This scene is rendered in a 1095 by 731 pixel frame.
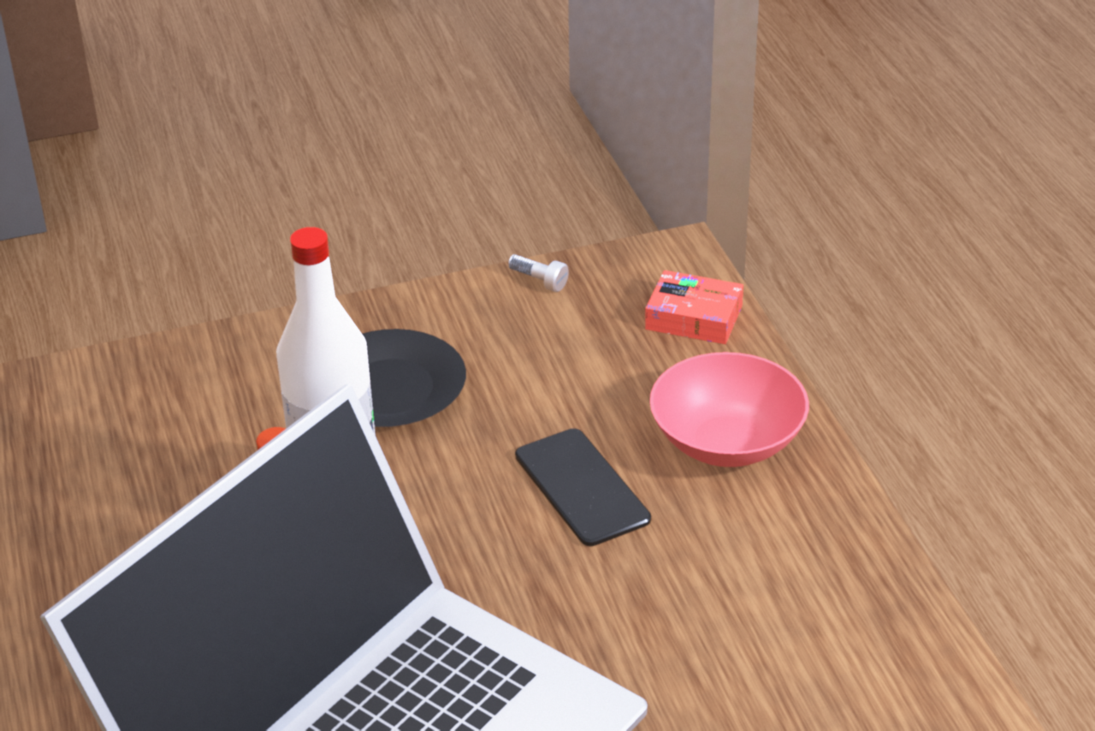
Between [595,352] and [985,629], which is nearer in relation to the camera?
[595,352]

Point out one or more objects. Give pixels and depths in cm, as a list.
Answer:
- bolt (541, 271): 206.7 cm
- box (694, 306): 200.3 cm

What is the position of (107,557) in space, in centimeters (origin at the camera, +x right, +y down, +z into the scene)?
(-38.8, 16.9, 178.1)

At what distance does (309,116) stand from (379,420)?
1923 millimetres

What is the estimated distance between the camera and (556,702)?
1623mm

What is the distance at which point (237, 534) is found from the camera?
62.01 inches

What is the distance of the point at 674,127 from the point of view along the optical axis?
3221 millimetres

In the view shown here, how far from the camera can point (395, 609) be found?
1.689m

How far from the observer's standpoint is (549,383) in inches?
77.06

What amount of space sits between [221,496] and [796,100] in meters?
2.367

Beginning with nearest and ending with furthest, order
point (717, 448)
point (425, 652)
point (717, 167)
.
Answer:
point (425, 652) < point (717, 448) < point (717, 167)

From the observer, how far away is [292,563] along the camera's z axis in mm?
1613

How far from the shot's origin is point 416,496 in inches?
72.24

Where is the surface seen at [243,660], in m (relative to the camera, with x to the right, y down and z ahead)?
(-0.238, 0.231, 1.579)

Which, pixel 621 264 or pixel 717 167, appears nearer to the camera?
pixel 621 264

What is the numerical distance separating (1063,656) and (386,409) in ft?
3.789

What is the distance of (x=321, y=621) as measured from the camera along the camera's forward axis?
1634 mm

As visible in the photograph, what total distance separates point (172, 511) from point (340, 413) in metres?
0.263
